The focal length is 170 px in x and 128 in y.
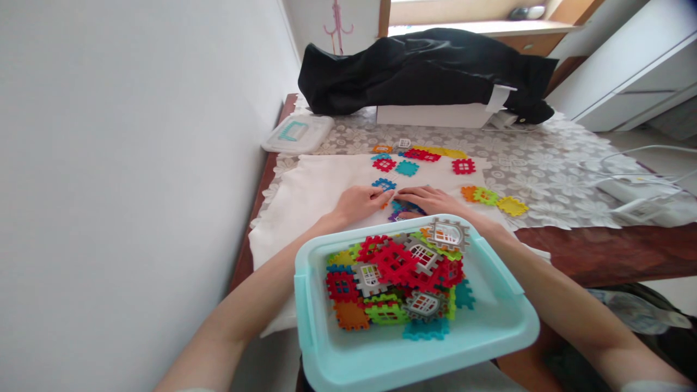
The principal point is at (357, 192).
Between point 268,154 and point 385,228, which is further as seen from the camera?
point 268,154

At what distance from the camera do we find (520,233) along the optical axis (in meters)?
0.358

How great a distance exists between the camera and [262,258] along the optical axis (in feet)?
1.079

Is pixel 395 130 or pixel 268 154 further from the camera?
pixel 395 130

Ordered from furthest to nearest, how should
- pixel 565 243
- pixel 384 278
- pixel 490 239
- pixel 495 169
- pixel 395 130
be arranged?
pixel 395 130
pixel 495 169
pixel 565 243
pixel 490 239
pixel 384 278

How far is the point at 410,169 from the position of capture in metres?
0.455

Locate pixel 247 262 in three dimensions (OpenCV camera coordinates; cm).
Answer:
(-21.0, 17.6, 32.9)

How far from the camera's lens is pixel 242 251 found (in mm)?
345

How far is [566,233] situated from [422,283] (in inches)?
14.63

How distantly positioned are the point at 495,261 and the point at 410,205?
0.205 meters

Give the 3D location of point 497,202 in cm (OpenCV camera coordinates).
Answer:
(31.9, 2.9, 39.2)

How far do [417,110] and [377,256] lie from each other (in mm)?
616

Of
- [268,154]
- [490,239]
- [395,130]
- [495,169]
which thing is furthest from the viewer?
[395,130]

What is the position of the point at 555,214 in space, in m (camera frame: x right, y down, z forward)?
(0.432, 0.063, 0.376)

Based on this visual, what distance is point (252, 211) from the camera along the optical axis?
1.321ft

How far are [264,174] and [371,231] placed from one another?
38.9 cm

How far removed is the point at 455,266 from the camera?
0.785 feet

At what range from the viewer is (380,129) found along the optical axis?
0.580 meters

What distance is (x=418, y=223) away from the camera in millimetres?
242

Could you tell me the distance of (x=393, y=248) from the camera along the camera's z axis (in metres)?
0.238

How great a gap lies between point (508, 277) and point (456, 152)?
16.53 inches

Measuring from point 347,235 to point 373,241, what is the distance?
0.040 metres
